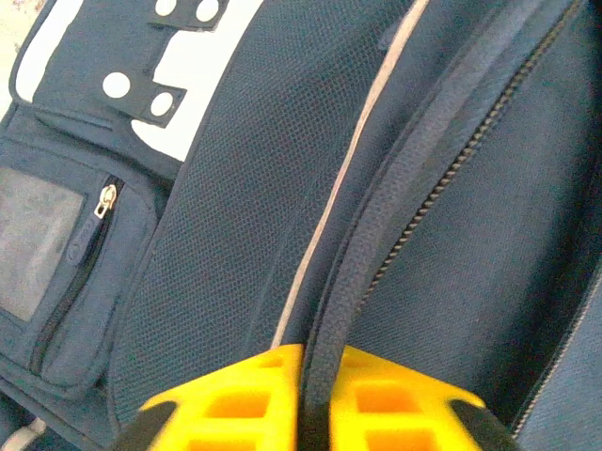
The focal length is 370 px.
please estimate depth for the surface at (362, 273)
In millimeters, please. Roughly is fine. Spell it out. Sixty-four millimetres
I'd like the distance from the camera to the surface at (243, 386). In millimeters, please. Roughly is fine. Spell it out. Seventy-one millimetres
How much extra depth does the surface at (392, 279) have over the surface at (327, 317) (millimeters)? Roughly is fine. Spell it out. Seventy-five millimetres
Give the 3D distance separating the surface at (342, 398) and the surface at (210, 393). In millimeters, please. Roughly is fine. Spell it out. Twenty-four millimetres
Give me the range from the camera to the surface at (210, 393). In millimeters, please. Roughly is fine. Spell it out. Sixty-seven millimetres
i need the depth for the surface at (304, 382)
In millimeters, please. Roughly is fine. Spell it out. Sixty-six millimetres
